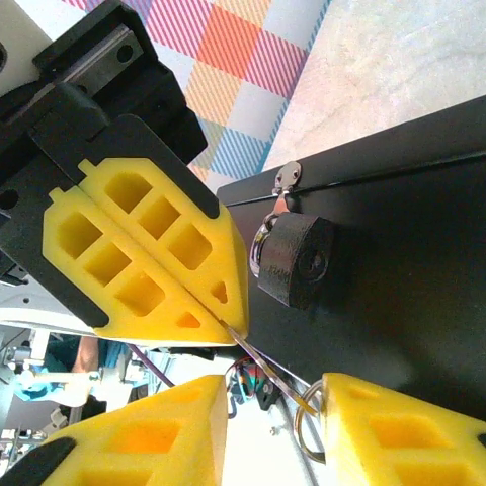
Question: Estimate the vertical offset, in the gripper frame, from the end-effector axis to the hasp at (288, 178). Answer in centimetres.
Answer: 2.2 centimetres up.

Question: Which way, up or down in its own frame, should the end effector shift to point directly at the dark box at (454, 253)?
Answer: Up.

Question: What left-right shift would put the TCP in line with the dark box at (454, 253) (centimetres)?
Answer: 4.1 centimetres to the right.

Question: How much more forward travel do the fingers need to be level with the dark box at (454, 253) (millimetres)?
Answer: 13 millimetres.

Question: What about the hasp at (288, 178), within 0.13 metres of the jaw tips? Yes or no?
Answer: Yes.

